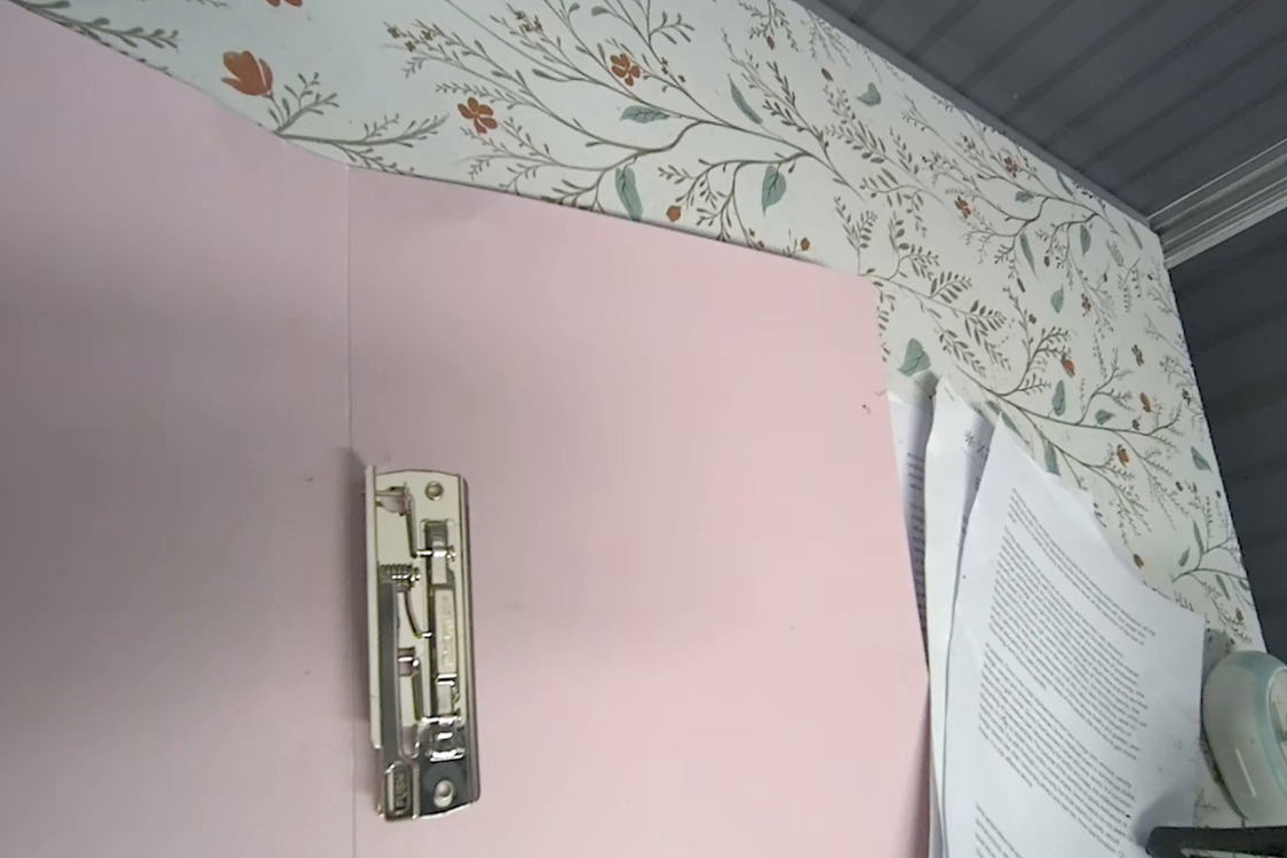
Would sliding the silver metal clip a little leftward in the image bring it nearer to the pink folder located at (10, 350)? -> yes
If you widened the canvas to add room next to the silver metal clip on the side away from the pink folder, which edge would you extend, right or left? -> right
